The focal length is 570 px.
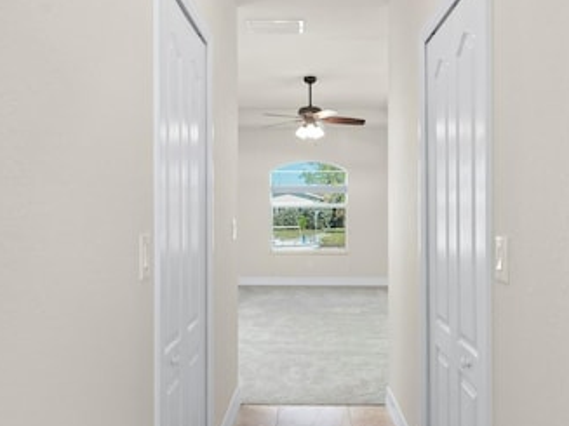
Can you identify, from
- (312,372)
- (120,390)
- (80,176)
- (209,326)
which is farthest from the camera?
(312,372)

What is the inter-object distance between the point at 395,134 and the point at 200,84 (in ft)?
4.43

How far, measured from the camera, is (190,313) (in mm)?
2312

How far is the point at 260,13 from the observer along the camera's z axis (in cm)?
399

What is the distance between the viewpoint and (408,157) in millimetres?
3012

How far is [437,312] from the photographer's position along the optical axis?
95.2 inches

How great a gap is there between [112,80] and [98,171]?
249 millimetres

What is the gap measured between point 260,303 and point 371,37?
173 inches

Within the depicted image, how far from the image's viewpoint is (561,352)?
1227 millimetres

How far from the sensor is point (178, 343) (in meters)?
2.10

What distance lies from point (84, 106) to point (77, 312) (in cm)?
44

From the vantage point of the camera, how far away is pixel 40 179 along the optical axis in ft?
3.41

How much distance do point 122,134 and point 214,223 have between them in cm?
136

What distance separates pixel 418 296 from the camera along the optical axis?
2.68 m

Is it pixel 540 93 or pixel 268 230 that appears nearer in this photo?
pixel 540 93

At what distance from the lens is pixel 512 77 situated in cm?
149

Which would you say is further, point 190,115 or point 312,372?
point 312,372

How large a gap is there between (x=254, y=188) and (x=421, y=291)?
726cm

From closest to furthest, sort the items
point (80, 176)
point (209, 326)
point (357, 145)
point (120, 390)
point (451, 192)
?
point (80, 176) → point (120, 390) → point (451, 192) → point (209, 326) → point (357, 145)

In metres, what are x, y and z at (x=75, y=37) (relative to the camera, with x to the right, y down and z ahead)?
(-0.44, -0.37, 1.19)

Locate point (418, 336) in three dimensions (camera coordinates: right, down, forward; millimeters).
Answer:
(642, 589, 2695)

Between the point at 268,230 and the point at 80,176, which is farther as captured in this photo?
the point at 268,230

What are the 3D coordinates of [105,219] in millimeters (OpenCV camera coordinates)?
(-425, 16, 1353)
